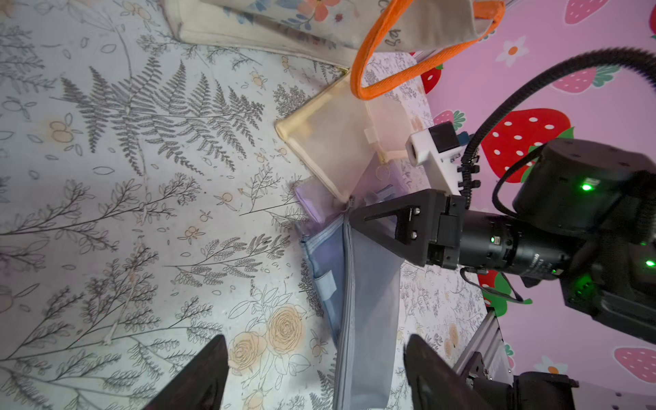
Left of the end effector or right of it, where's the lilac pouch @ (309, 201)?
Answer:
left
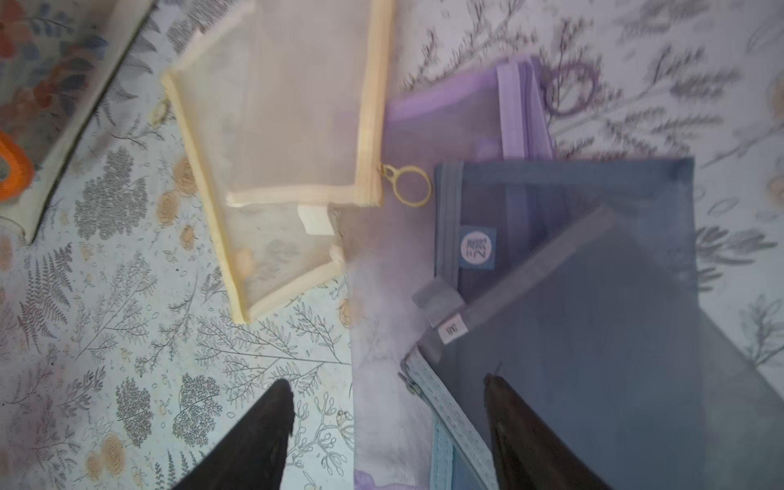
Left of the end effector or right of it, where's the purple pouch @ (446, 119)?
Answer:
right
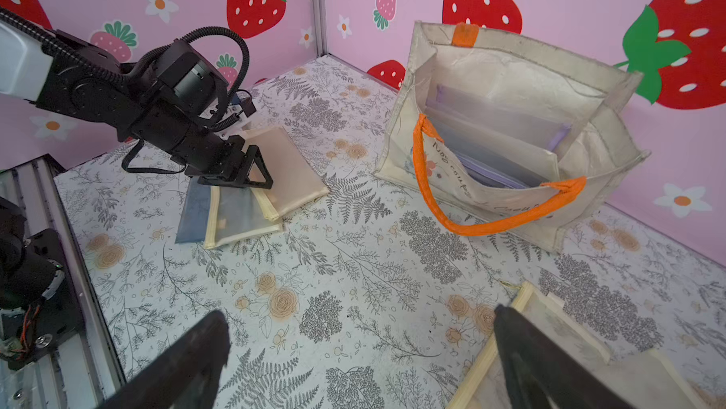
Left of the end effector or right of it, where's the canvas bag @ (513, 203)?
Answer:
right
